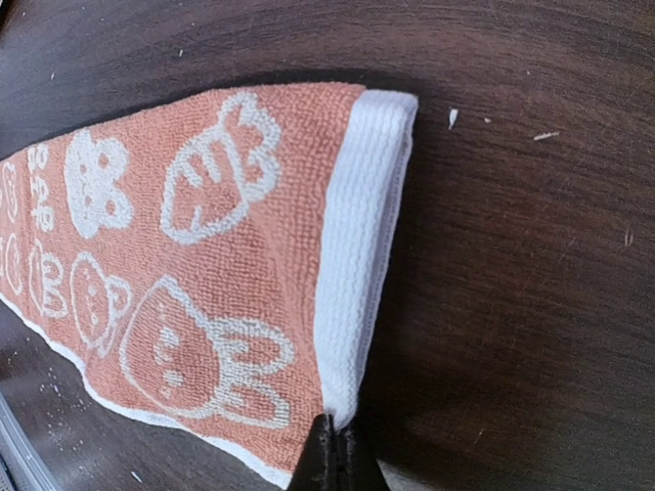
Prompt: the spot at pixel <619, 387> further than 4.1 cm from cam
Return a boolean.
Response: True

Prompt: Report the depth value at the spot at pixel <566, 316>. (in cm) Round it.
Response: 7 cm.

Prompt: Which one is deeper in the image, the spot at pixel <379, 122> or the spot at pixel <183, 401>?
Response: The spot at pixel <183, 401>.

Prompt: The spot at pixel <619, 387> and the spot at pixel <290, 455>: distance (cm)? Round it.
Response: 10 cm.

Prompt: Please verify whether the lens is less than 4 cm from the spot at pixel <503, 77>. Return a boolean.
Response: False

Prompt: I need to know if the spot at pixel <290, 455> is closer than 20 cm to the camera. Return a boolean.
Response: True

